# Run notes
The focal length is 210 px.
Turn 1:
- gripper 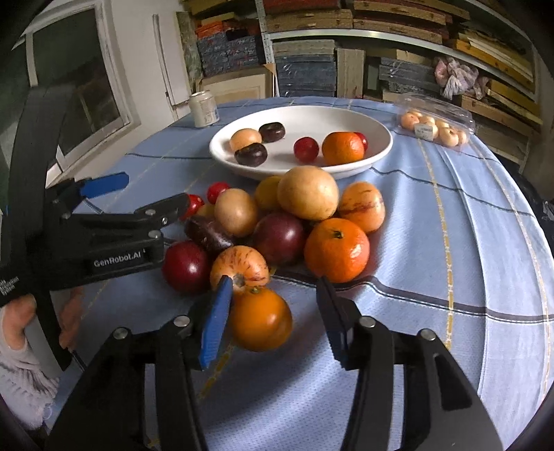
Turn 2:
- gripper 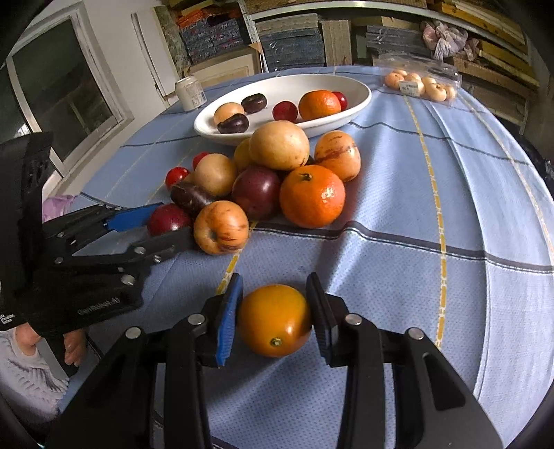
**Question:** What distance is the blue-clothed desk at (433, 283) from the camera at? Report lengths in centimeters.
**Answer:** Approx. 10.4 cm

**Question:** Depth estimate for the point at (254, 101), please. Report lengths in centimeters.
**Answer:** Approx. 28.4 cm

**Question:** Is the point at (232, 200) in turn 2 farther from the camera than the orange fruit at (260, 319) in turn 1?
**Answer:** Yes

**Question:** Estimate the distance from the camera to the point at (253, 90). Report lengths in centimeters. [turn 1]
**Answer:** Approx. 116.9 cm

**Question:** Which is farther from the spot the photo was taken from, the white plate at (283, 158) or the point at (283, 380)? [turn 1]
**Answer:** The white plate at (283, 158)

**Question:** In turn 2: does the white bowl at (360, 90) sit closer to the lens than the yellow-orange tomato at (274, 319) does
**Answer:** No

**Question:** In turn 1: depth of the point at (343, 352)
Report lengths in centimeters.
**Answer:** Approx. 6.1 cm

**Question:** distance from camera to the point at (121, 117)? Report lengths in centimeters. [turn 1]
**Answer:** Approx. 100.6 cm

